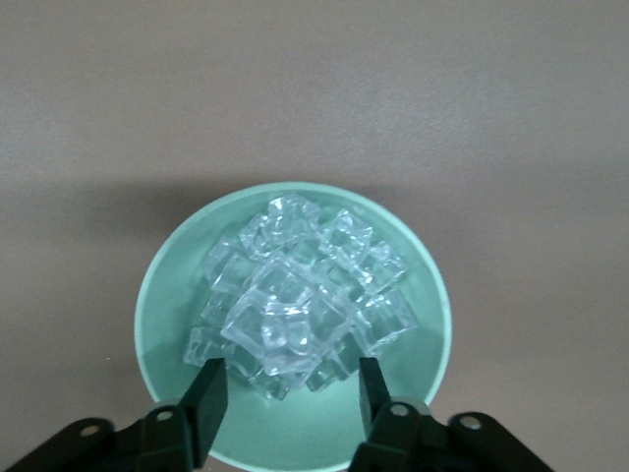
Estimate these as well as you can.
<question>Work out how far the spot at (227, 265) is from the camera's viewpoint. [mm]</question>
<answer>About 181 millimetres</answer>
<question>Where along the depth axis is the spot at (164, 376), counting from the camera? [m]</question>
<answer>About 0.176 metres</answer>
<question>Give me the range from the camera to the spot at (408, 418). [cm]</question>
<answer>About 10.9 centimetres</answer>
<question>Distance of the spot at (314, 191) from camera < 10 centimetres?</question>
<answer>No</answer>
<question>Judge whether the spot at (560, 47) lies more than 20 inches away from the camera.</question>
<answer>No</answer>
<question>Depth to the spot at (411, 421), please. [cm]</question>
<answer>About 10.8 centimetres</answer>
